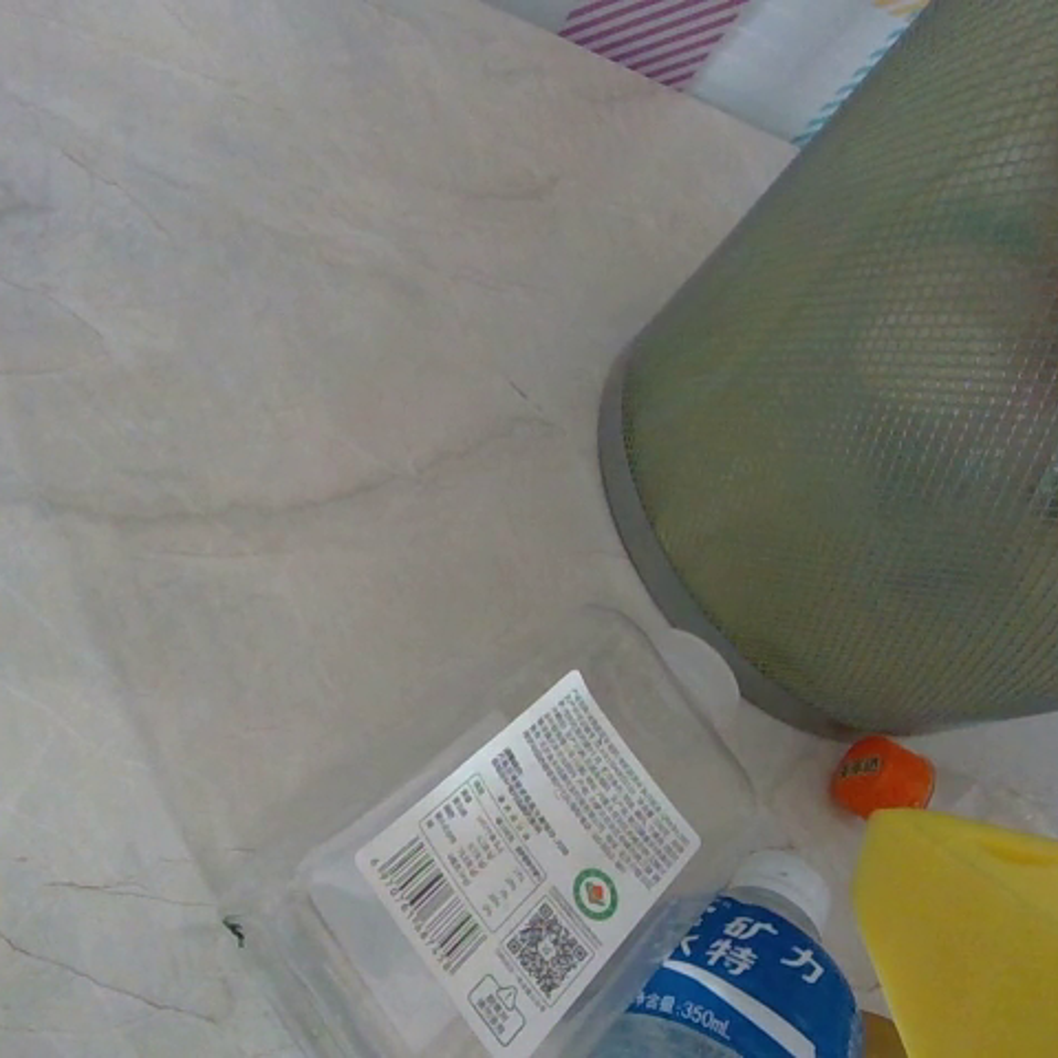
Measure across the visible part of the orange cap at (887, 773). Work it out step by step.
Physical span: about 3.0 cm
Edge pixels: (865, 819), (901, 746)
Span in the image = sqrt((901 - 865)^2 + (819 - 746)^2) = 81 px
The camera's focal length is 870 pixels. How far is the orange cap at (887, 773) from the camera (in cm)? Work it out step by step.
Depth = focal length * physical span / span in the image = 870 * 3.0 / 81 = 32.2 cm
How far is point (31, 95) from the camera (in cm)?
31.9
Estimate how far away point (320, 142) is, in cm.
37.0
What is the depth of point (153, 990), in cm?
21.7
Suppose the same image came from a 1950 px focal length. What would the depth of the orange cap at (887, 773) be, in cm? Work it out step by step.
Depth = focal length * physical span / span in the image = 1950 * 3.0 / 81 = 72.2 cm
